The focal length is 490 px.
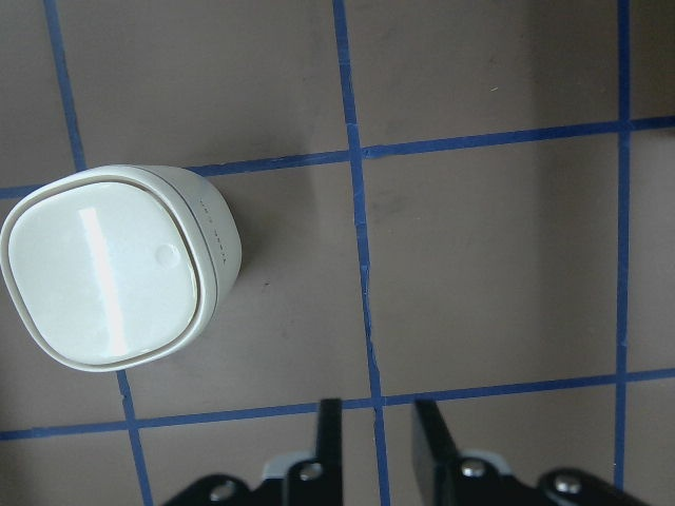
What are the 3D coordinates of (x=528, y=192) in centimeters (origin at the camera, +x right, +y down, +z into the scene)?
(16.7, -5.2, 43.9)

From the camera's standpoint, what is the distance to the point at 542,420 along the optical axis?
485 millimetres

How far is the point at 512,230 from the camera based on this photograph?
446 millimetres

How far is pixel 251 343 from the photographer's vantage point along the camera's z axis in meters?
0.468

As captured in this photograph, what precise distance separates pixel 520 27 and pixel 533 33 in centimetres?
1.2

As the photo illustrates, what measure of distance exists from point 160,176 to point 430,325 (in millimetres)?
277

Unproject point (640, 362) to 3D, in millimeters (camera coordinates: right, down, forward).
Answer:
(289, 110, 473)

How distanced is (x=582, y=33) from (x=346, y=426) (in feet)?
1.373

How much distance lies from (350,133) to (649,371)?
37.0 centimetres

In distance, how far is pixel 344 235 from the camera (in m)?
0.447

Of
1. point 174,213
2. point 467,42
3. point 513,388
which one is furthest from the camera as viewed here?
point 513,388

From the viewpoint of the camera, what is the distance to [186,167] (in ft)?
1.423

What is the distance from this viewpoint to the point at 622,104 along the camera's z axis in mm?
423

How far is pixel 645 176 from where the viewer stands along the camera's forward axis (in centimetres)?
43.6

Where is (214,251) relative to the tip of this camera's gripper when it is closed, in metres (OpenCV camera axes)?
(-0.100, -0.059, 0.177)

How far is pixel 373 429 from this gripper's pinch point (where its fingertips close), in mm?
350

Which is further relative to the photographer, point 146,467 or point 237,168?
point 146,467

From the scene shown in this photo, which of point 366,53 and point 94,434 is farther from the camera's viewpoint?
point 94,434

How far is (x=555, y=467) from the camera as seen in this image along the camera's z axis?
496mm

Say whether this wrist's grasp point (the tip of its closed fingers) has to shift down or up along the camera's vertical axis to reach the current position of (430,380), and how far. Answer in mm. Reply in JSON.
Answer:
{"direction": "down", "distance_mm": 68}

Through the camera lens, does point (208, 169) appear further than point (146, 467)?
No

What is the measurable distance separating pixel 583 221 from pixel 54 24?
0.493 meters

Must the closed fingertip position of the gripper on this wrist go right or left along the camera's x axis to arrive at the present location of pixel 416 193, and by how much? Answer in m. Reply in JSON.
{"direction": "right", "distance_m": 0.054}

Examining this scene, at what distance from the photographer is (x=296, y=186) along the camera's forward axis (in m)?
0.437

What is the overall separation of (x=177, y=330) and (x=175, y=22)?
0.262m

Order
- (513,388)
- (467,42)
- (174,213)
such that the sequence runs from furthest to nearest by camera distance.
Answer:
(513,388), (467,42), (174,213)

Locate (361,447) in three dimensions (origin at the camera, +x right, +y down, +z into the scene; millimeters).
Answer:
(17, 200, 491)
